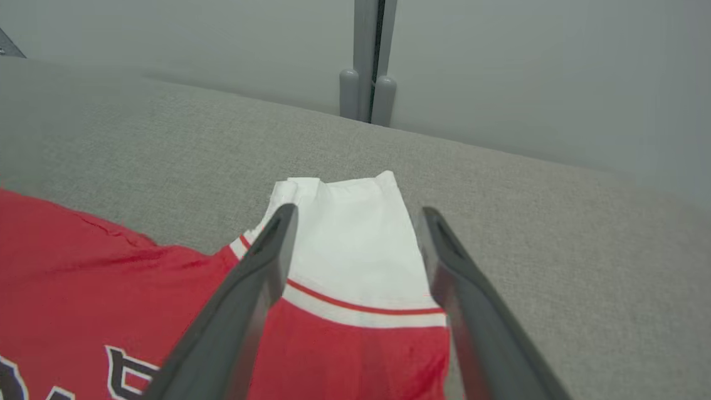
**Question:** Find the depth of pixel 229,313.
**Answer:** approx. 0.067m

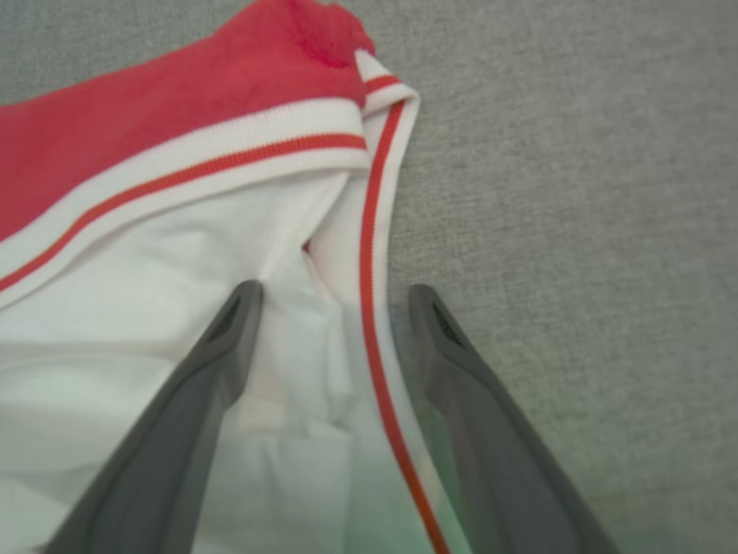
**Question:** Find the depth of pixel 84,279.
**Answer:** approx. 0.099m

